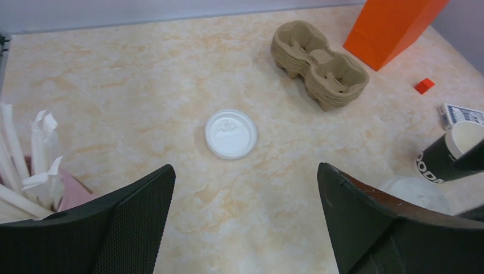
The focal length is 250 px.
Operator: Is the white lid at (x=230, y=129) right of the gripper or left of it? Reply in plain English.
Robot: To reach the white lid at (x=230, y=129), the hand has to go left.
Operator: Approach-axis distance from fingertips to the white lid at (x=230, y=129), please. (in millimetres) Reply in plain English.
Robot: The along-axis distance from the fingertips to the white lid at (x=230, y=129) works out to 222 millimeters.
